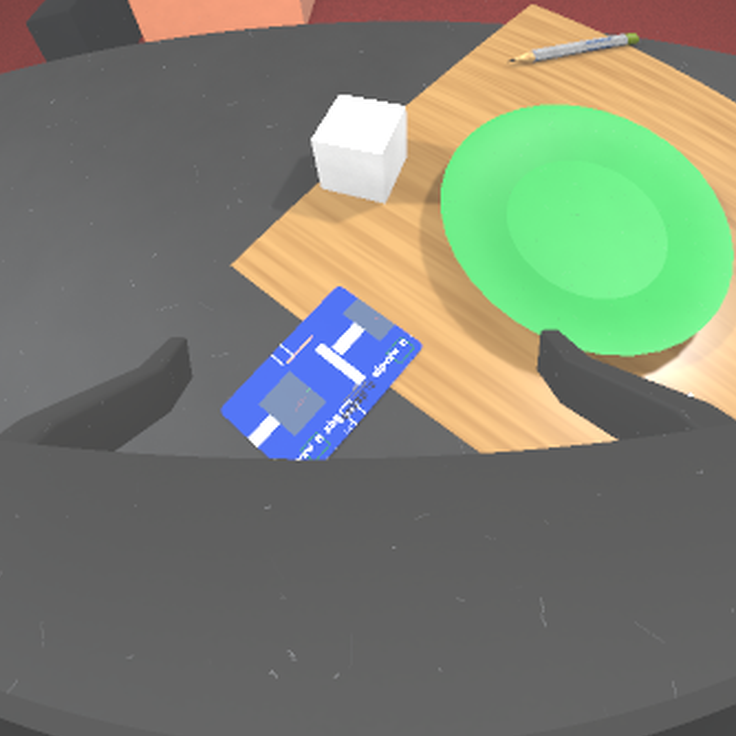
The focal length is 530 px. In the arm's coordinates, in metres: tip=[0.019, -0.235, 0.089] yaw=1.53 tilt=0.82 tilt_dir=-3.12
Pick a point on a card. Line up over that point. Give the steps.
Card: pixel (320, 380)
Where the gripper would land, going straight down: (379, 432)
Error right in the image ≈ -0.026 m
Error up in the image ≈ 0.026 m
Image right, in the arm's axes = (cos(yaw), sin(yaw)) = (cos(1.53), sin(1.53)) = (0.041, 0.999)
Image up, in the arm's axes = (-sin(yaw), cos(yaw)) = (-0.999, 0.041)
Move = error right × image right + error up × image up = -0.026 × (0.041, 0.999) + 0.026 × (-0.999, 0.041) = (-0.027, -0.025) m
Goal = tip + move = (0.019, -0.235) + (-0.027, -0.025) = (-0.008, -0.260) m
Distance to move = √((-0.027)² + (-0.025)²) = 0.037 m
Lined up to begin with (within 0.02 m)? 0.037 ≥ 0.02, so no
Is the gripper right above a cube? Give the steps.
Cube: pixel (360, 148)
Where the gripper would land, going straight down: (379, 432)
Error right in the image ≈ -0.003 m
Error up in the image ≈ 0.133 m
Image right, in the arm's axes = (cos(yaw), sin(yaw)) = (cos(1.53), sin(1.53)) = (0.041, 0.999)
Image up, in the arm's axes = (-sin(yaw), cos(yaw)) = (-0.999, 0.041)
Move = error right × image right + error up × image up = -0.003 × (0.041, 0.999) + 0.133 × (-0.999, 0.041) = (-0.133, 0.002) m
Goal = tip + move = (0.019, -0.235) + (-0.133, 0.002) = (-0.114, -0.233) m
Distance to move = √((-0.133)² + 0.002²) = 0.133 m
Lined up (within 0.02 m)? 0.133 ≥ 0.02, so no
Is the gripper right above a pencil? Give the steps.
Pencil: pixel (578, 47)
Where the gripper would land, going straight down: (379, 432)
Error right in the image ≈ 0.159 m
Error up in the image ≈ 0.268 m
Image right, in the arm's axes = (cos(yaw), sin(yaw)) = (cos(1.53), sin(1.53)) = (0.041, 0.999)
Image up, in the arm's axes = (-sin(yaw), cos(yaw)) = (-0.999, 0.041)
Move = error right × image right + error up × image up = 0.159 × (0.041, 0.999) + 0.268 × (-0.999, 0.041) = (-0.261, 0.170) m
Goal = tip + move = (0.019, -0.235) + (-0.261, 0.170) = (-0.242, -0.065) m
Distance to move = √((-0.261)² + 0.170²) = 0.311 m
Lined up (within 0.02 m)? 0.311 ≥ 0.02, so no
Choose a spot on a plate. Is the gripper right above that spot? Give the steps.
Plate: pixel (587, 228)
Where the gripper would land, going straight down: (379, 432)
Error right in the image ≈ 0.116 m
Error up in the image ≈ 0.102 m
Image right, in the arm's axes = (cos(yaw), sin(yaw)) = (cos(1.53), sin(1.53)) = (0.041, 0.999)
Image up, in the arm's axes = (-sin(yaw), cos(yaw)) = (-0.999, 0.041)
Move = error right × image right + error up × image up = 0.116 × (0.041, 0.999) + 0.102 × (-0.999, 0.041) = (-0.097, 0.120) m
Goal = tip + move = (0.019, -0.235) + (-0.097, 0.120) = (-0.078, -0.115) m
Distance to move = √((-0.097)² + 0.120²) = 0.154 m
Lined up (within 0.02 m)? 0.154 ≥ 0.02, so no
